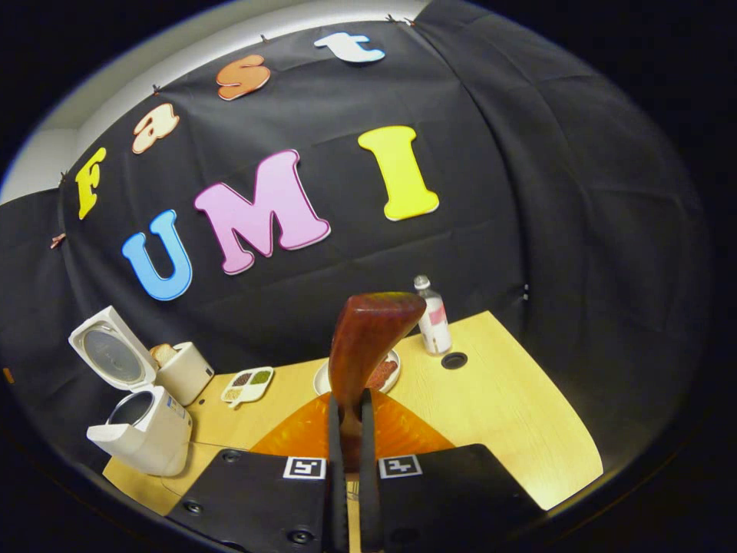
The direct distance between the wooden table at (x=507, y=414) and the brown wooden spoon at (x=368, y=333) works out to 34.0 cm.
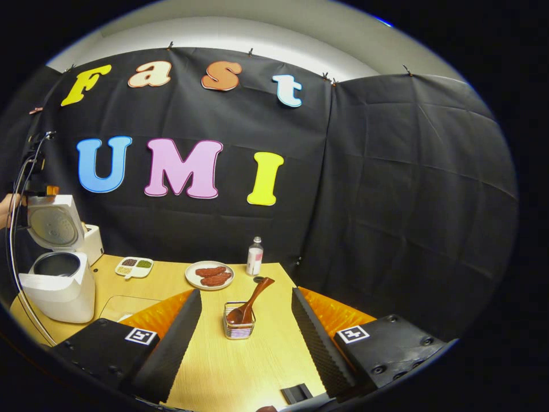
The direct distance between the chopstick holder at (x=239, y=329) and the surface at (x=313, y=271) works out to 74.2 cm.
